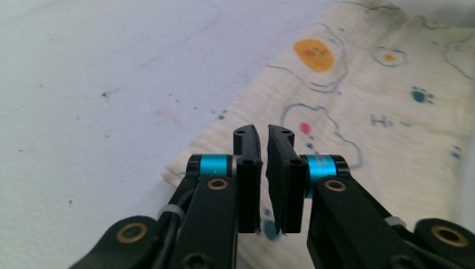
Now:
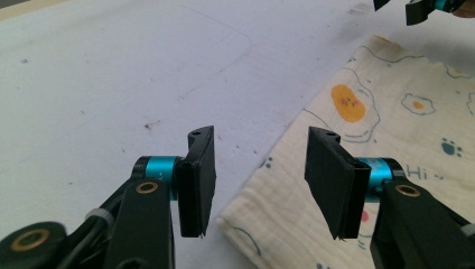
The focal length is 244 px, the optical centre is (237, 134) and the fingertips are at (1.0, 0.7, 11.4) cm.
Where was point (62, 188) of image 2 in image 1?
[12, 155]
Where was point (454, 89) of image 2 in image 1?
[430, 39]
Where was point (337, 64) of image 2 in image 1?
[308, 25]
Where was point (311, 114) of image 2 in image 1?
[275, 68]
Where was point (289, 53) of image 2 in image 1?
[259, 17]
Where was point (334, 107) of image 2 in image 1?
[299, 58]
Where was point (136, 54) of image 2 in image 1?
[100, 30]
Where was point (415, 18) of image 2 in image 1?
out of view
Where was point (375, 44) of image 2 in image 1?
out of view
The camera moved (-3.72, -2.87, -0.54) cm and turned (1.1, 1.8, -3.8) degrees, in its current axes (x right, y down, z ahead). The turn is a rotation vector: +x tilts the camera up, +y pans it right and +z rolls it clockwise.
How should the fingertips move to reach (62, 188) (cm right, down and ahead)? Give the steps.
In image 1: (12, 155)
Lens distortion: small
With the camera's turn undone = (12, 155) rotated by (-1.1, -1.8, 3.8) degrees = (-4, 145)
Parallax in x = -4 - 62 = -66 px
Pixels from centre = -4 - 237 = -241 px
Depth = (focal length · move right - pixels from centre · move ahead) / parallax = (244 · (-3.72) - (-241) · (-0.54)) / (-66) = (-907.68 - 130.14) / (-66) = -1037.82 / (-66) = 15.7 cm
Right of the camera ≈ -11.4 cm
Down from the camera ≈ 3.6 cm
From the fingertips = (right, down, depth) - fingertips = (-11.4, 3.6, 15.7) - (1.0, 0.7, 11.4) = (-12.4, 2.9, 4.3) cm
Would the fingertips close on that exact spot? no
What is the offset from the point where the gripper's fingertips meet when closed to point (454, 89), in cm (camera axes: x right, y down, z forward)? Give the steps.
In image 1: (430, 39)
Lens distortion: small
With the camera's turn undone = (430, 39) rotated by (-1.1, -1.8, 3.8) degrees = (422, 59)
Parallax in x = 422 - 454 = -32 px
Pixels from centre = 422 - 237 = 185 px
Depth = (focal length · move right - pixels from centre · move ahead) / parallax = (244 · (-3.72) - 185 · (-0.54)) / (-32) = (-907.68 - (-99.9)) / (-32) = -807.78 / (-32) = 25.2 cm
Right of the camera ≈ 22.6 cm
Down from the camera ≈ -4.8 cm
From the fingertips = (right, down, depth) - fingertips = (22.6, -4.8, 25.2) - (1.0, 0.7, 11.4) = (21.6, -5.5, 13.8) cm
Would the fingertips close on that exact spot? no
